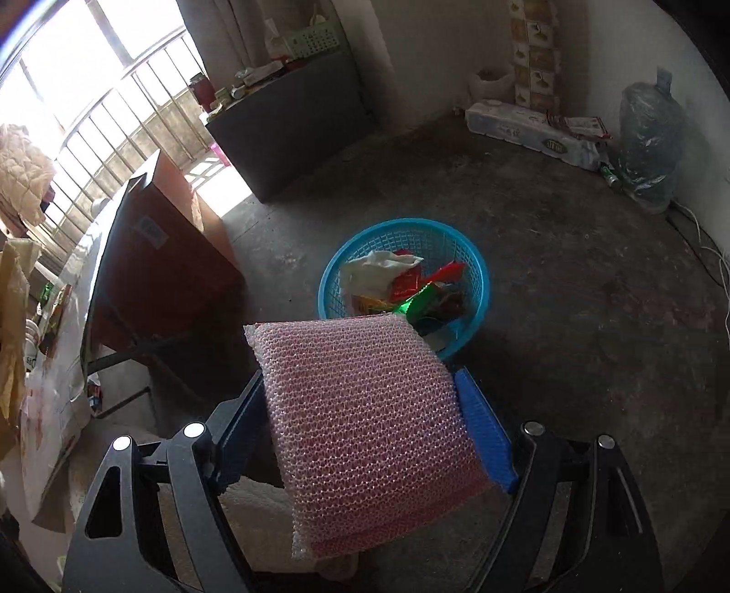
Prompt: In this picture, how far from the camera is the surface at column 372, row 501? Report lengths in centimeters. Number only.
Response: 7.5

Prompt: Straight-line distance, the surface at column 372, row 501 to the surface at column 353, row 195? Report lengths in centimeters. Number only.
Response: 89.7

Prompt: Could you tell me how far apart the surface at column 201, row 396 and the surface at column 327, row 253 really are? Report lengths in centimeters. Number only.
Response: 55.4

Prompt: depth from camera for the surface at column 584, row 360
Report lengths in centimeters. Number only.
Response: 44.0

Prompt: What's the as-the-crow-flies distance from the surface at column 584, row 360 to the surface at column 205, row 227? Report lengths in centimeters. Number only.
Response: 104.6

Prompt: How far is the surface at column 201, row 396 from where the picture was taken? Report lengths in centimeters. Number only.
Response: 67.2

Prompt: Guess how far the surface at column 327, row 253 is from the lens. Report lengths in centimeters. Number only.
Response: 77.7

